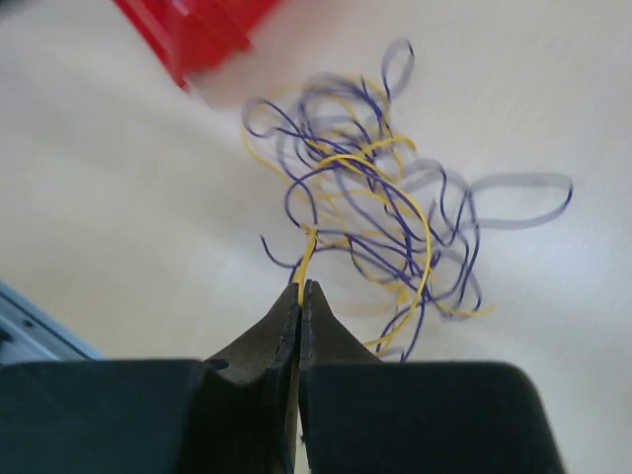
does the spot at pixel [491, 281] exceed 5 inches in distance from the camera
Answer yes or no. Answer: Yes.
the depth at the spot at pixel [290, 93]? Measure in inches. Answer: 11.6 inches.
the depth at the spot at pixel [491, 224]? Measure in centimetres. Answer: 26.3 centimetres.
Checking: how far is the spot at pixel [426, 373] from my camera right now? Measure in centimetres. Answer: 3.3 centimetres.
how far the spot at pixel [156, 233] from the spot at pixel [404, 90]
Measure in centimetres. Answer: 22.7 centimetres.
